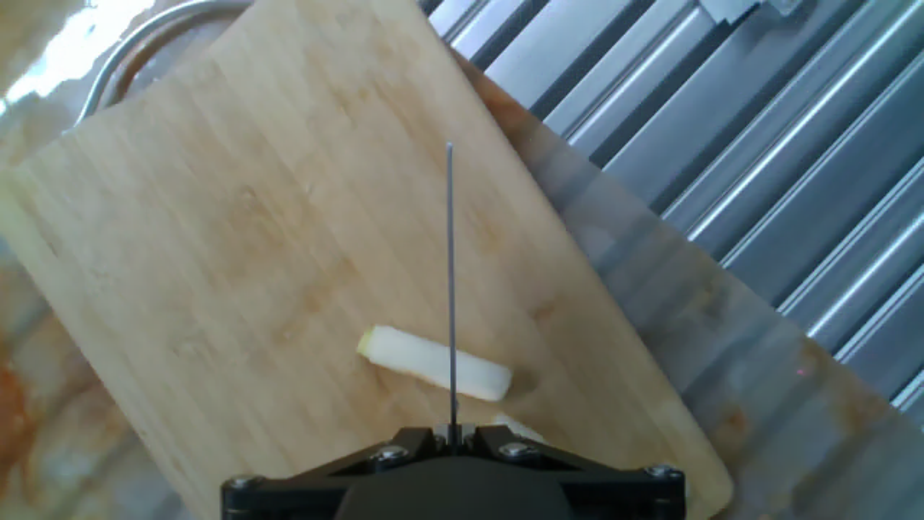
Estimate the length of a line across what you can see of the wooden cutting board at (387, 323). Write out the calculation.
Real size ≈ 23.3 cm
Edges: (164, 473), (553, 212)
Size in the image = sqrt((553 - 164)^2 + (473 - 212)^2) = 468 px
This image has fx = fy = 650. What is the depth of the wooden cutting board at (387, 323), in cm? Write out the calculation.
Depth = focal length * real size / size in the image = 650 * 23.3 / 468 = 32.4 cm
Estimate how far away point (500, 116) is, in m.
0.34
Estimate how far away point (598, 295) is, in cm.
32.4
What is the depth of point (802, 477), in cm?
34.3
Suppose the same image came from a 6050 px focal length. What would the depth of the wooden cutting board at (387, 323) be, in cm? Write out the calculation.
Depth = focal length * real size / size in the image = 6050 * 23.3 / 468 = 301.2 cm
